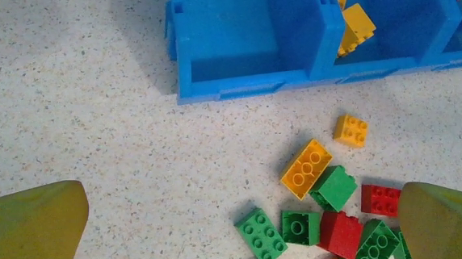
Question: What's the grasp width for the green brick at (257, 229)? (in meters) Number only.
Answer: 0.03

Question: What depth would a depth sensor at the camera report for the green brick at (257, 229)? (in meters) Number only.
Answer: 0.32

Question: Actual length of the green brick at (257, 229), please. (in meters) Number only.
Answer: 0.05

